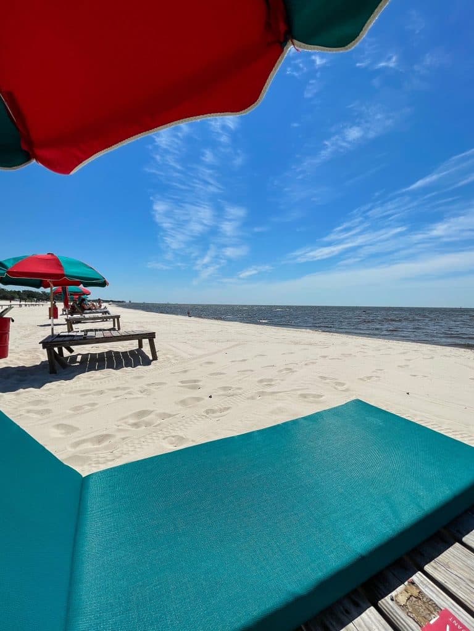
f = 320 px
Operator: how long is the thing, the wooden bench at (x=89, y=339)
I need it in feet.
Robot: 5.7
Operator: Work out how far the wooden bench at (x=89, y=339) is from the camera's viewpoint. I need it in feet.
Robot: 16.0
